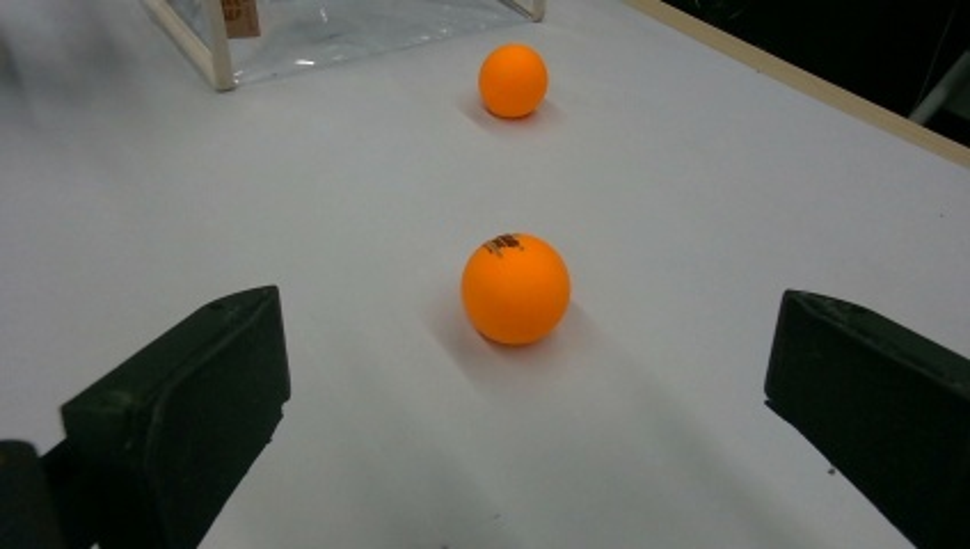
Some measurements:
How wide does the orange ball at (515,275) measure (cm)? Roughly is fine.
about 4 centimetres
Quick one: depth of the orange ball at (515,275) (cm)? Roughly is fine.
about 16 centimetres
